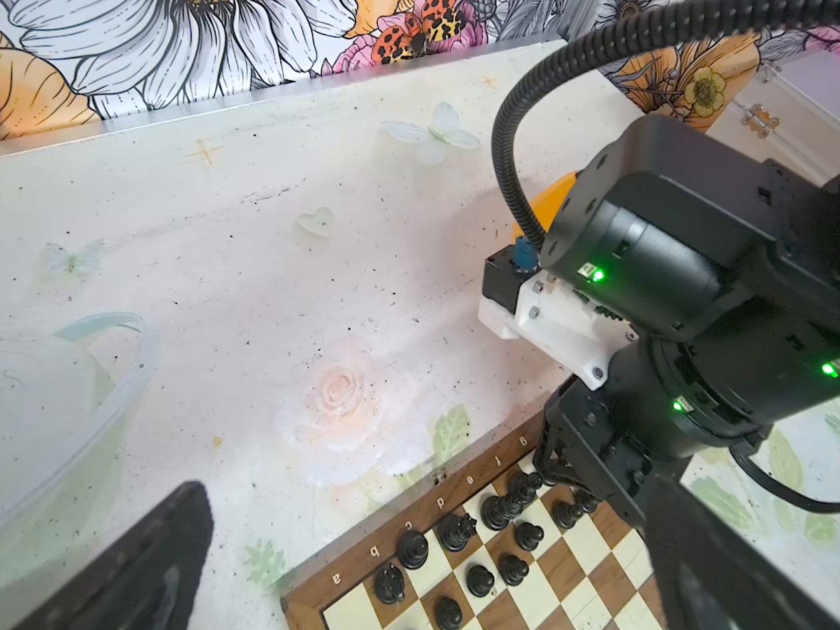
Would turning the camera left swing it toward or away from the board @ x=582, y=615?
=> away from
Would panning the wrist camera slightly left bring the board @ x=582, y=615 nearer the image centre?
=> no
